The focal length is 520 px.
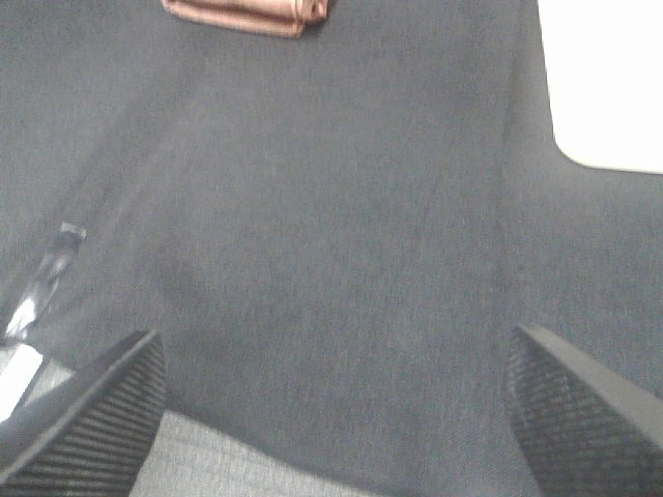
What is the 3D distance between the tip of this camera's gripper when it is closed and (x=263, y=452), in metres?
0.23

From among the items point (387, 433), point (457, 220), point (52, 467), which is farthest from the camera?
point (457, 220)

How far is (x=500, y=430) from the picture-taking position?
330 mm

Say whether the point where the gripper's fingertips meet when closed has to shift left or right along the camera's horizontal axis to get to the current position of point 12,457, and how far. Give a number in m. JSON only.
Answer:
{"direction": "left", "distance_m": 0.043}

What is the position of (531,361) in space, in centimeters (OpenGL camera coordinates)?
(4.1, -2.7, -10.6)

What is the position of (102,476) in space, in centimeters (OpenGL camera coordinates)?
(-3.9, -4.2, -9.0)

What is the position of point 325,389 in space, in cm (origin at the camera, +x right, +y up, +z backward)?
(-0.4, -10.6, -34.5)

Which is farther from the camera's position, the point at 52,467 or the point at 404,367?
the point at 404,367

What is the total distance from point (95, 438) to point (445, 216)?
0.36 m

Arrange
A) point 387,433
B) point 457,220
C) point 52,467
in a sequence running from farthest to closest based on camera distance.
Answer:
1. point 457,220
2. point 387,433
3. point 52,467

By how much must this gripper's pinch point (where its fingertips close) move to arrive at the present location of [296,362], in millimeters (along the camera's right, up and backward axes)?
(-24, -59, -235)

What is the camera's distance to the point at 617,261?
39.5cm

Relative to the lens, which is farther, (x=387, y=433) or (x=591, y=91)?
(x=591, y=91)

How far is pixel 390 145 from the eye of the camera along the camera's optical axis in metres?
0.46

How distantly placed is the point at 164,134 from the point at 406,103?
0.738ft

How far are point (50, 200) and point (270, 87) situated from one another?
0.22 metres

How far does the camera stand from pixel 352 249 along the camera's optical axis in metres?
0.40

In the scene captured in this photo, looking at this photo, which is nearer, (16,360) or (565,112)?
(16,360)

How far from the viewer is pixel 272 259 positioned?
15.70 inches

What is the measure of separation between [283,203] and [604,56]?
13.81 inches

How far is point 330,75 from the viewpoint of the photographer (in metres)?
0.51

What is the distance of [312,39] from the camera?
0.54 metres

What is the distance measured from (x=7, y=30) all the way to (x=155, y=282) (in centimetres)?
36.4

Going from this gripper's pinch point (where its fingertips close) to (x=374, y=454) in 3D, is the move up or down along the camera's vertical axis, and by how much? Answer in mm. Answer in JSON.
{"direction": "down", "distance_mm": 107}

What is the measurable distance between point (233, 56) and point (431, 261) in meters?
0.30

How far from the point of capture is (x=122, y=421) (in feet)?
0.32

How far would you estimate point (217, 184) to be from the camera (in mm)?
438
